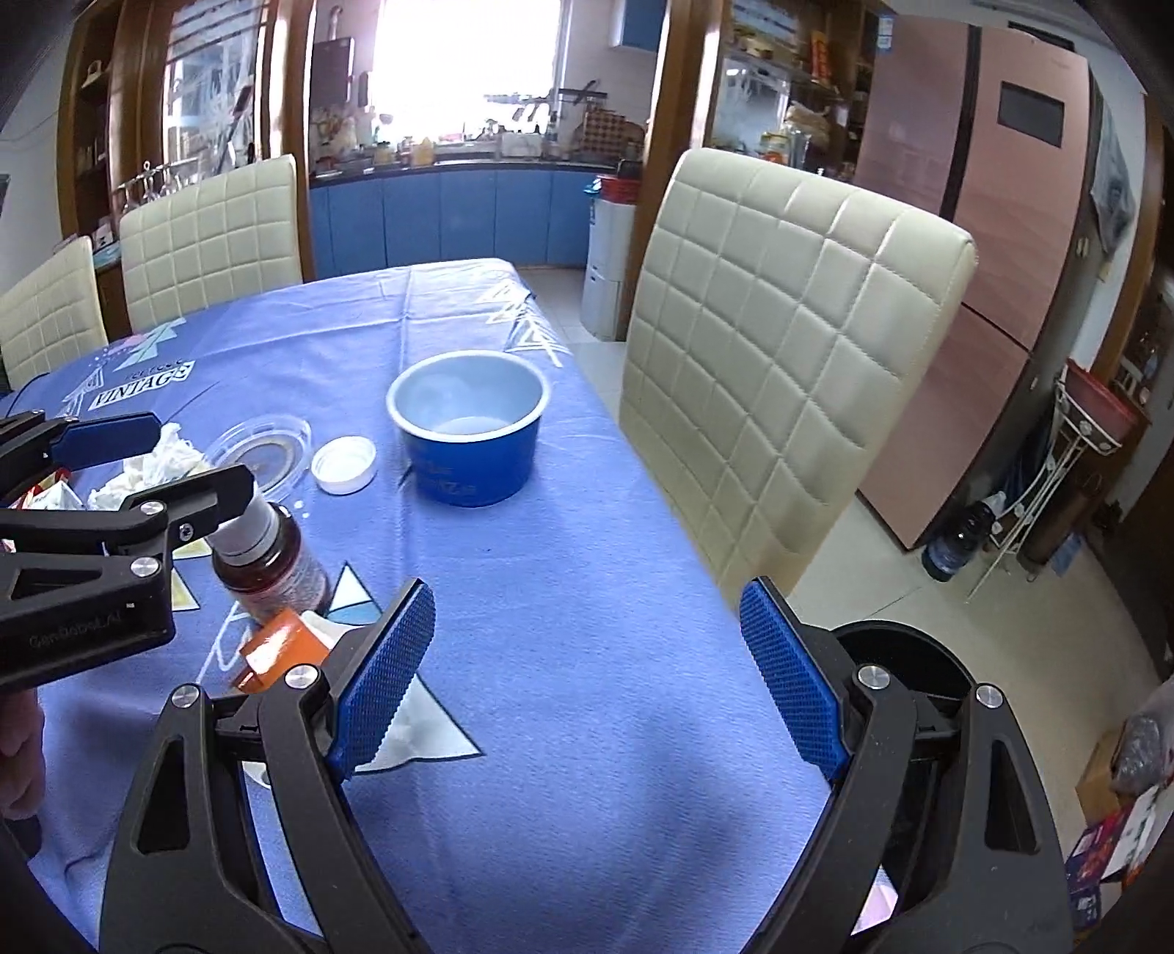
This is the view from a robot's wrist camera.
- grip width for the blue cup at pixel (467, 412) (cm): 6.7
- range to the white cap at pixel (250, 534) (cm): 13.2
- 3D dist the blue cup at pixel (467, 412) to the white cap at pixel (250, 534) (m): 0.160
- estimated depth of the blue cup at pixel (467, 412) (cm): 27.2
